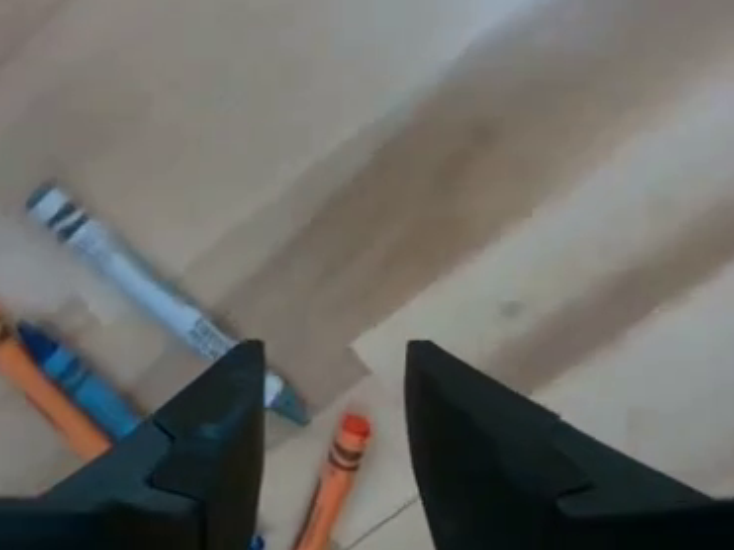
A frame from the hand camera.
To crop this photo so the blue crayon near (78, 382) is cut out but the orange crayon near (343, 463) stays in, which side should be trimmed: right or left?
left

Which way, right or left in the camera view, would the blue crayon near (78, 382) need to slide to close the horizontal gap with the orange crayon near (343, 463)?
right

